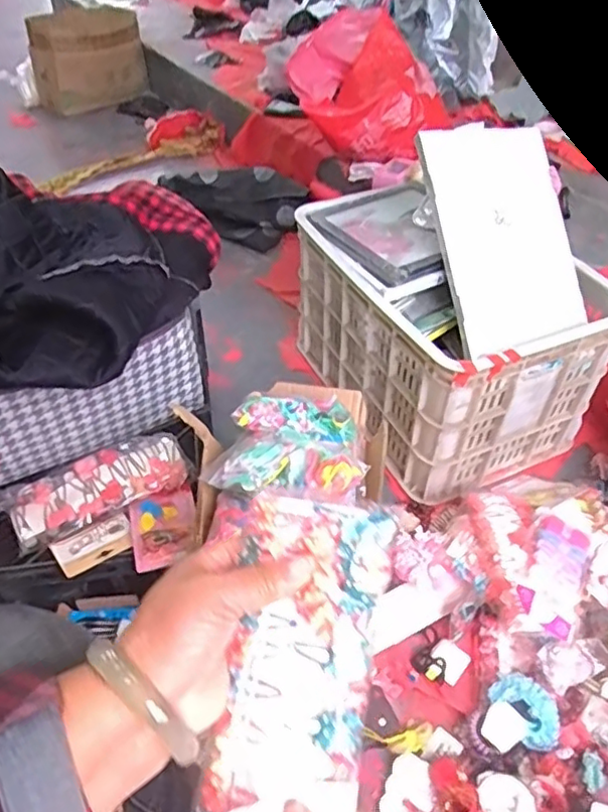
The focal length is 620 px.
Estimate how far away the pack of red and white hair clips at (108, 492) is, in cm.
77.2
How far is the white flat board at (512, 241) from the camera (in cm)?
92.4
